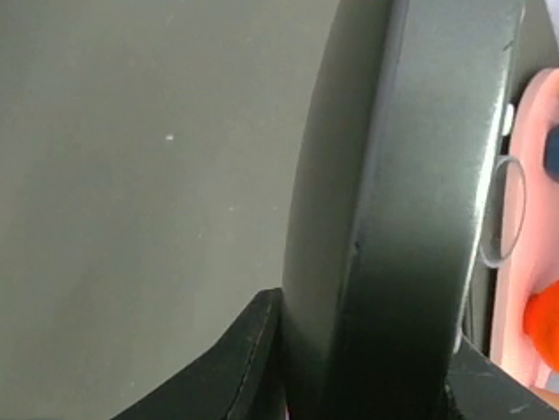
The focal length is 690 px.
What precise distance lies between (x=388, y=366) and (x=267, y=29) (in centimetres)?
35.7

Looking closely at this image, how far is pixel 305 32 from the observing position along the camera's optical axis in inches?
17.29

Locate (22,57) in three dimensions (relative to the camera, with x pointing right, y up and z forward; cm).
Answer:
(-11.0, 6.5, 30.6)

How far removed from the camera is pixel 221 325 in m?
0.422

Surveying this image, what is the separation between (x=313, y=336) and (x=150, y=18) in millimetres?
294

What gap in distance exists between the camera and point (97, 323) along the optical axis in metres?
0.355

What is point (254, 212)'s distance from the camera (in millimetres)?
431

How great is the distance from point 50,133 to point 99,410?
0.477ft

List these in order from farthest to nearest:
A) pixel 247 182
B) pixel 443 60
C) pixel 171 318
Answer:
pixel 247 182
pixel 171 318
pixel 443 60

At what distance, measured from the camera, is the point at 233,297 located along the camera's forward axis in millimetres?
427

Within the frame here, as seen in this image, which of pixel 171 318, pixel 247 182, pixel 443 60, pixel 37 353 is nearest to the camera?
pixel 443 60

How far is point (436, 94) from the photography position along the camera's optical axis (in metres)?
0.072

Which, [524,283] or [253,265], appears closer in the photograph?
[253,265]

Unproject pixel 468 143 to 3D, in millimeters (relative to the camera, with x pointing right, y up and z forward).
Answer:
(20, 7, 73)

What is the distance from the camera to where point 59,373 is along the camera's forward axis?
34.3 cm

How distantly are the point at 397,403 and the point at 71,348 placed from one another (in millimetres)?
292

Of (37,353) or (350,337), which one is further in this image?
(37,353)

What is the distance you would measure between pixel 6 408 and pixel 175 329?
99 mm

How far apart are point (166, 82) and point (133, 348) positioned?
14.2cm

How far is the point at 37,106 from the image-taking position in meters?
0.315

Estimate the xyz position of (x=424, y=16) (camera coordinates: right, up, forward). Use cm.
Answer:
(1.5, 2.1, 7.2)

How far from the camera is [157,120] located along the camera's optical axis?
0.364 m

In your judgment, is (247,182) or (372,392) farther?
(247,182)
